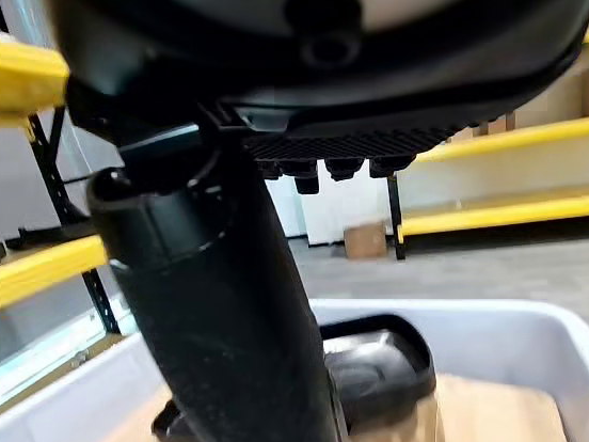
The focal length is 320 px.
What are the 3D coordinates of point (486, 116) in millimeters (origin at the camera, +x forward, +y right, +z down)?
(70, 42, -23)

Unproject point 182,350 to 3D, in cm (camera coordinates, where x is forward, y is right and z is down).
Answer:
(6.4, -2.2, 2.6)

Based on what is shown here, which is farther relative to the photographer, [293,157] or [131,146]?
[293,157]

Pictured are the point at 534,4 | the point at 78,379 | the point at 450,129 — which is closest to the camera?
the point at 534,4

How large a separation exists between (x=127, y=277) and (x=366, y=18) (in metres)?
0.06

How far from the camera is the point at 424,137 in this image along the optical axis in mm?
79

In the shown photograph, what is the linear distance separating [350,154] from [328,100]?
0.091 feet

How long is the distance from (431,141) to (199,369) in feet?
0.25

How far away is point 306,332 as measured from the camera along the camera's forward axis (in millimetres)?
75

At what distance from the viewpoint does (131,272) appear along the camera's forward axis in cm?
6.0

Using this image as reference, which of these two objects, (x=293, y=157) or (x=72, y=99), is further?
(x=293, y=157)

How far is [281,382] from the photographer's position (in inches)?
2.79

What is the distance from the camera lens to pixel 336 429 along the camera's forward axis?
0.297 ft

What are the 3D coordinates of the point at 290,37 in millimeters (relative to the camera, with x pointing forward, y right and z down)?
(52, 0, -28)

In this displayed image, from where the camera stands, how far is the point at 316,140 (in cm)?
7.9

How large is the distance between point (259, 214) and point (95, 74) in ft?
0.12

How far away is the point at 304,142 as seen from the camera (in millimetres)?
78

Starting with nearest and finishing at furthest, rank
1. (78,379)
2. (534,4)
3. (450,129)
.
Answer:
(534,4) → (450,129) → (78,379)

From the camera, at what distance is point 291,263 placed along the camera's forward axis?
0.249ft

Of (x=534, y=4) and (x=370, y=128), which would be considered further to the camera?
(x=370, y=128)

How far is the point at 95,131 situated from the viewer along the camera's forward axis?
6.6cm

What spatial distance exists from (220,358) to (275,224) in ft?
0.10

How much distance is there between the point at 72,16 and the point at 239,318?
0.06m
